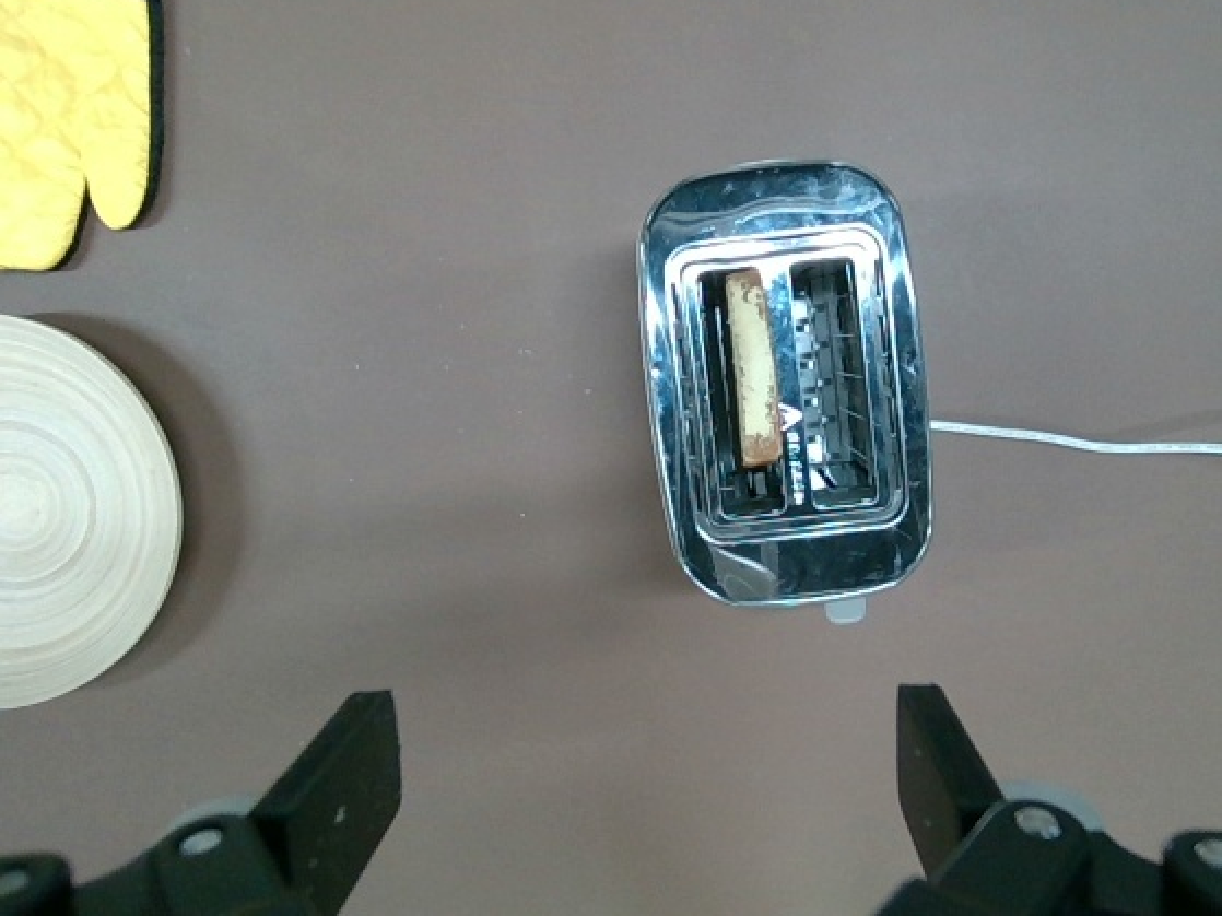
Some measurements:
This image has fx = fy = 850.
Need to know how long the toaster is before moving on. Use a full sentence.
The span of the toaster along its longest direction is 0.249 metres.
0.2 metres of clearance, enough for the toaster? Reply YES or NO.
YES
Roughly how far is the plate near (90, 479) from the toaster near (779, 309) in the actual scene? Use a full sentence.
The distance from the plate near (90, 479) to the toaster near (779, 309) is 0.552 metres.
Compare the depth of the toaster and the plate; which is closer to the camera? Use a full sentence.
Between the plate and the toaster, the nearer to the camera turns out to be the toaster.
